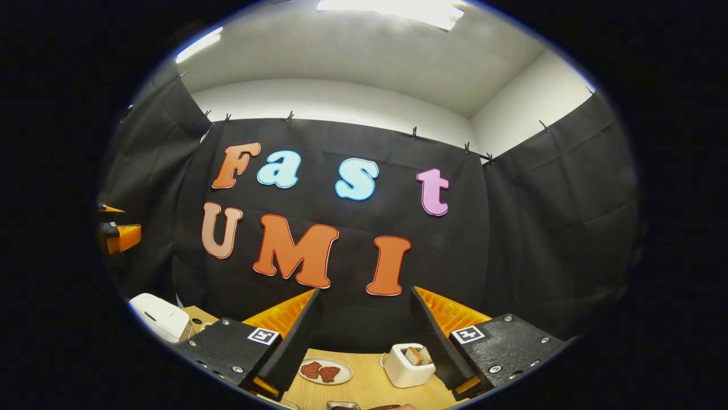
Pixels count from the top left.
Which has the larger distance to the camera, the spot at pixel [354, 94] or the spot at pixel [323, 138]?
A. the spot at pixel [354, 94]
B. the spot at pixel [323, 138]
A
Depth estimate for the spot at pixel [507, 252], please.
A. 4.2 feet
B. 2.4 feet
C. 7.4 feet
B
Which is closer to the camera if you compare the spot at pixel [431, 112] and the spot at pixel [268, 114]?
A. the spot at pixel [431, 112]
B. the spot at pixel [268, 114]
B
